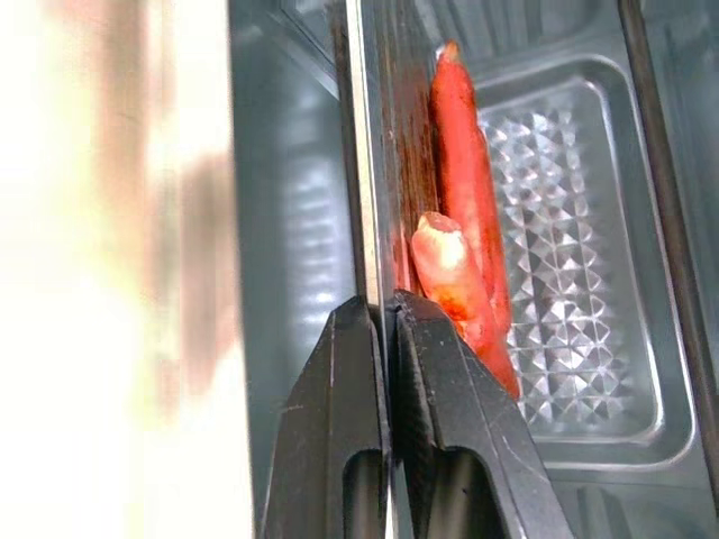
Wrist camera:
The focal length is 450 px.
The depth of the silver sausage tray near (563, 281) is 27.8 cm.
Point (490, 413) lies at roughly 6.2 cm from the camera.
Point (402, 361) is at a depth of 7.5 cm.
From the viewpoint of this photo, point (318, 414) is 6.2 cm away.
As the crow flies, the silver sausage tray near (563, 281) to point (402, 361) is 23.8 cm.
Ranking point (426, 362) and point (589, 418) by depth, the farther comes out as point (589, 418).
